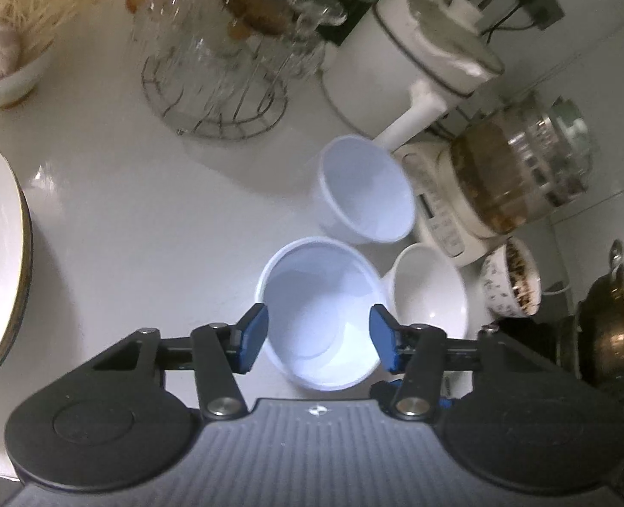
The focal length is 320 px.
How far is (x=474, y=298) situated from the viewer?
418 mm

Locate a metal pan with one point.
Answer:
(611, 327)

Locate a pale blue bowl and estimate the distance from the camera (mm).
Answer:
(320, 310), 289 mm

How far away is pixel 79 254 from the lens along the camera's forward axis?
7.82 inches

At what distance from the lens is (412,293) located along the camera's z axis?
1.142 ft

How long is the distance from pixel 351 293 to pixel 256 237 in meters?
0.099

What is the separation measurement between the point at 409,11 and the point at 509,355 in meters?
0.331

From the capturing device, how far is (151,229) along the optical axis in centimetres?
23.6

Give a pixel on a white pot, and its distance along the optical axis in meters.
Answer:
[410, 57], 0.283 meters

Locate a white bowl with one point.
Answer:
[429, 290]

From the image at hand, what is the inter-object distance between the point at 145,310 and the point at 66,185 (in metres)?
0.125

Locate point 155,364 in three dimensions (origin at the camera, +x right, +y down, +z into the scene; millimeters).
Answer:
(-43, 31, 79)

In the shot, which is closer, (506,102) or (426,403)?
(426,403)

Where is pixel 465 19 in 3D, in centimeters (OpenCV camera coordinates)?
(17.6, -26.8, 26.6)

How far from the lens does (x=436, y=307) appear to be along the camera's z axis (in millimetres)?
346

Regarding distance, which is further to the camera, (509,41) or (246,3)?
(509,41)

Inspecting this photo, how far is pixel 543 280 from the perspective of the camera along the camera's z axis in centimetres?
58.9

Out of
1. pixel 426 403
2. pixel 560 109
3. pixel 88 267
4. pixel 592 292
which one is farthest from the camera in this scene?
pixel 560 109

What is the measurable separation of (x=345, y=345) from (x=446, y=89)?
11.40 inches

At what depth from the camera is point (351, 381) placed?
9.16 inches

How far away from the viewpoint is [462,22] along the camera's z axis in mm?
269
